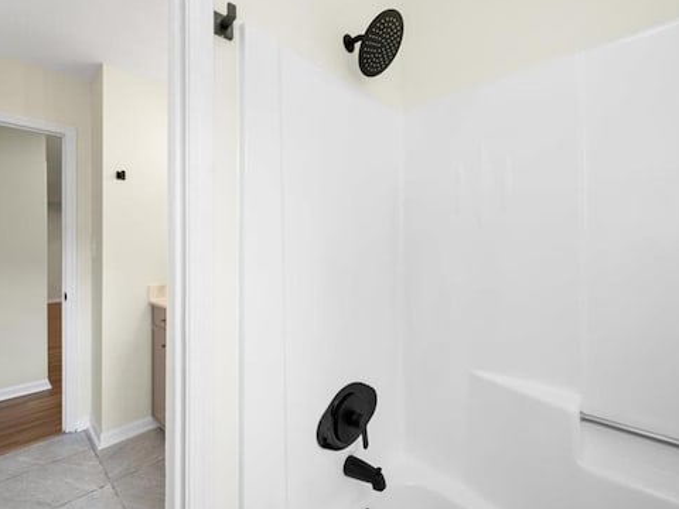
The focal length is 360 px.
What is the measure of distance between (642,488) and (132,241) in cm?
266

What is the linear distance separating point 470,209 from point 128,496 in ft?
7.18

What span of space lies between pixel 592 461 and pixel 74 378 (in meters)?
2.86

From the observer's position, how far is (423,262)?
4.73 feet

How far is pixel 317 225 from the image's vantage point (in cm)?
116

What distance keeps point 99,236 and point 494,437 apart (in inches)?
95.8

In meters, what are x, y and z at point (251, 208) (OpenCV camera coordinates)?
(-0.24, -0.13, 0.96)

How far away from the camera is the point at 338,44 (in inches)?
49.1

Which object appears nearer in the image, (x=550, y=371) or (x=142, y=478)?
(x=550, y=371)

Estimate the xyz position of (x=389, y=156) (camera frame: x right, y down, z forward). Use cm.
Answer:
(19, -39, 144)

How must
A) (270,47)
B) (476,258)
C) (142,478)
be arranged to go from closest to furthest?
(270,47) < (476,258) < (142,478)

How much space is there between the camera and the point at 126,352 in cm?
234

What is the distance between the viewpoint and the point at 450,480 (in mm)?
1374

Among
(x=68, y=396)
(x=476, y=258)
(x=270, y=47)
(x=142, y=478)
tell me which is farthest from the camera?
(x=68, y=396)

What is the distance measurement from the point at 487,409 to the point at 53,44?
2903mm

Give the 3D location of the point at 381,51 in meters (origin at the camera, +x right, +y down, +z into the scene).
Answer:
(0.14, -0.69, 1.21)

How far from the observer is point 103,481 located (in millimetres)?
1928

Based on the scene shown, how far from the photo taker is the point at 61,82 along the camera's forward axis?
2.31 m

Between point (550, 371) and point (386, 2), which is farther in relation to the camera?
point (386, 2)

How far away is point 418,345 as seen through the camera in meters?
1.46

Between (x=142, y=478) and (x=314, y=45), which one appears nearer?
(x=314, y=45)

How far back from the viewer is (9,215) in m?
2.81

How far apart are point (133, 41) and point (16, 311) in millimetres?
2484
